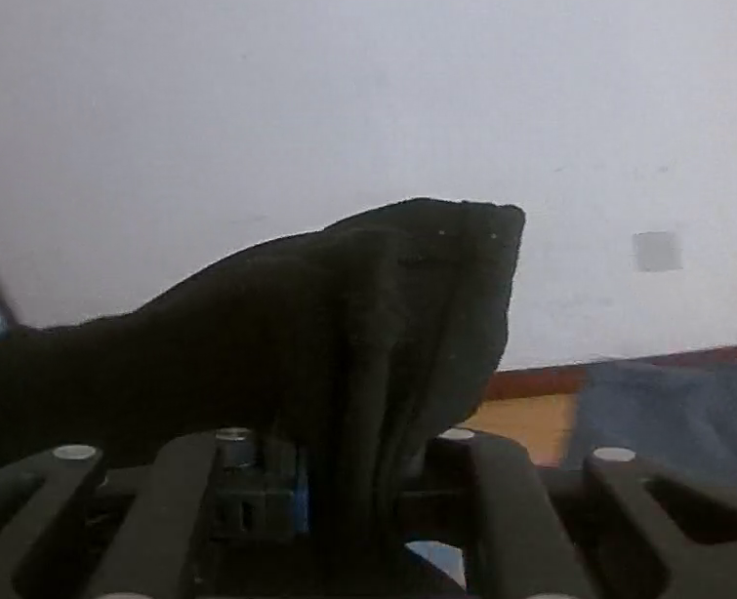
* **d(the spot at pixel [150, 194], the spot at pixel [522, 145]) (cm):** 81.4
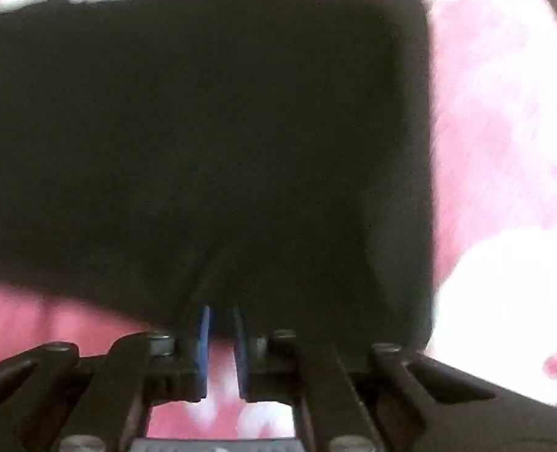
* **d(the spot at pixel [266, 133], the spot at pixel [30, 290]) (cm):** 14.0
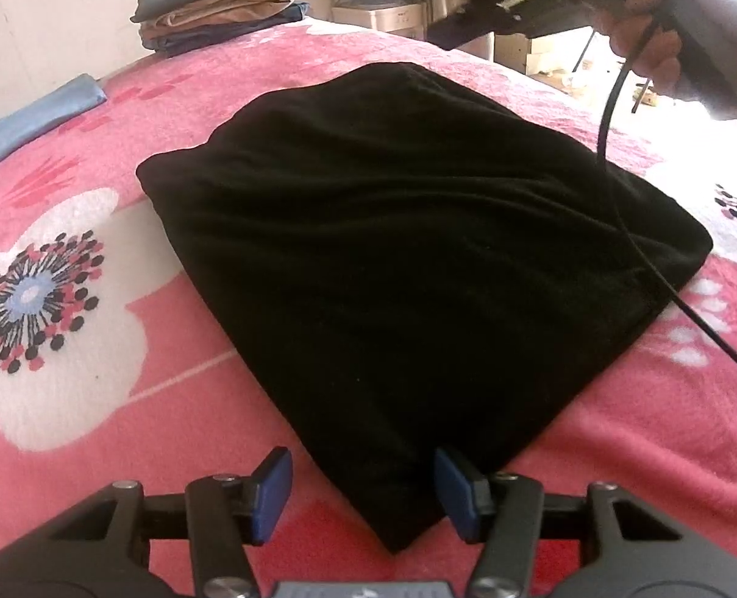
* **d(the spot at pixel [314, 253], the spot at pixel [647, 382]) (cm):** 16.1
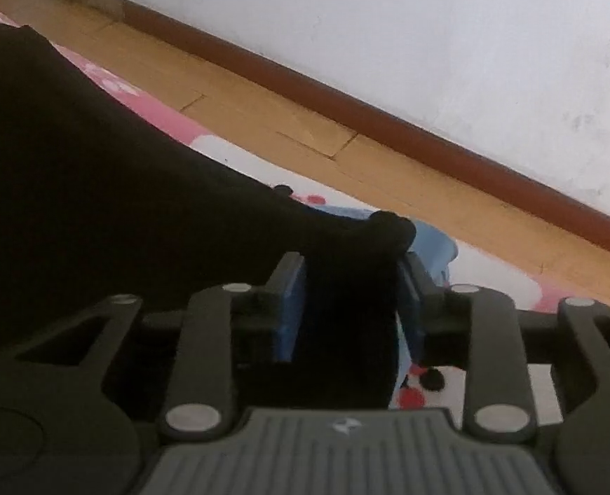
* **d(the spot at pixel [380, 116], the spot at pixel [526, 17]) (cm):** 42.4
